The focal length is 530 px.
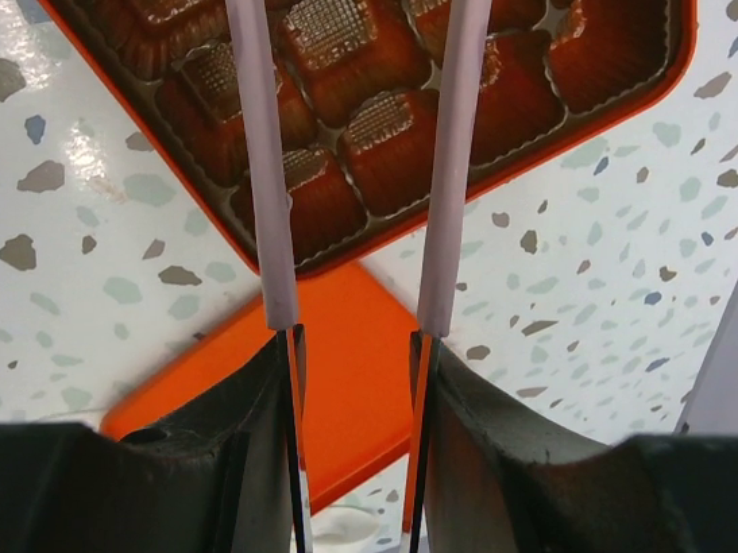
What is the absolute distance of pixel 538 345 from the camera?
1.248 ft

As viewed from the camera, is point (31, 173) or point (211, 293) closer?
point (31, 173)

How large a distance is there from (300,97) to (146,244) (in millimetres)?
113

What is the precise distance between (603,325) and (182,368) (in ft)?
0.949

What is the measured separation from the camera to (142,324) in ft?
0.896

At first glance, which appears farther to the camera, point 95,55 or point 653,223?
point 653,223

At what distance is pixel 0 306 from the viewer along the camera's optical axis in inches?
9.62

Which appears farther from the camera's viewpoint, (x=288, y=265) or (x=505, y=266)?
(x=505, y=266)

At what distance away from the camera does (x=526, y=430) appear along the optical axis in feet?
0.242

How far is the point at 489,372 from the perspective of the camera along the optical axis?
1.257ft

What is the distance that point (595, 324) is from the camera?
0.383 metres

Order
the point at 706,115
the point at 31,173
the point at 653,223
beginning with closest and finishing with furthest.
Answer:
the point at 31,173 < the point at 706,115 < the point at 653,223

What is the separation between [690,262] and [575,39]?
241 mm

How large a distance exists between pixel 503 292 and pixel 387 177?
14.4cm

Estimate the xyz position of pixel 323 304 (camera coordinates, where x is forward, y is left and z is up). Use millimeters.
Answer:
(293, 25, -15)

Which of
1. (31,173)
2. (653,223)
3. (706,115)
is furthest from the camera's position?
(653,223)

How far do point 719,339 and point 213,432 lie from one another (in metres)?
0.493

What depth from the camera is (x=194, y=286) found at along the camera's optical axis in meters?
0.267

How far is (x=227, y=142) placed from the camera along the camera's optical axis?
203mm

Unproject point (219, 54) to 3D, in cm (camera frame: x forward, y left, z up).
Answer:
(19.7, 5.6, 8.3)

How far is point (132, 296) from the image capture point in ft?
0.855

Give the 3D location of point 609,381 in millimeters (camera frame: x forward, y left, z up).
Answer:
(437, -197, -86)

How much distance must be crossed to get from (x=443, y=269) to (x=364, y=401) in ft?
0.882
